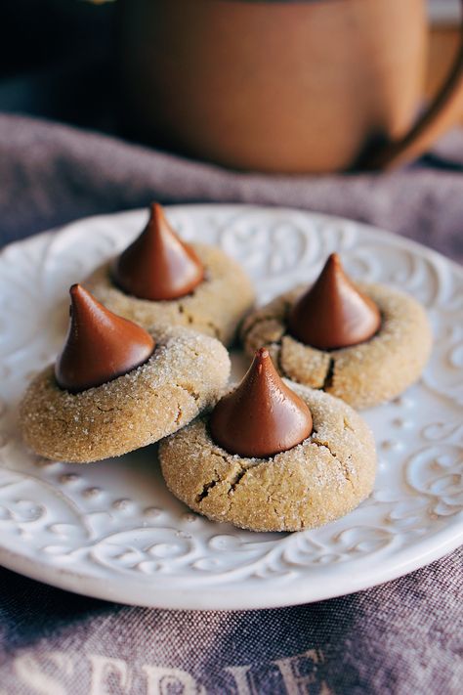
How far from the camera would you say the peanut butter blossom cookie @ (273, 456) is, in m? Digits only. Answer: 0.296
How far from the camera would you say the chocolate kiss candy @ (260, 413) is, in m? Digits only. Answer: 0.294
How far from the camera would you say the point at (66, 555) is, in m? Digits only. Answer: 0.278
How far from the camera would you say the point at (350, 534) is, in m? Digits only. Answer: 0.291
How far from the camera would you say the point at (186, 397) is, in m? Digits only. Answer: 0.304
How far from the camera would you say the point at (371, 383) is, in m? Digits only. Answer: 0.331
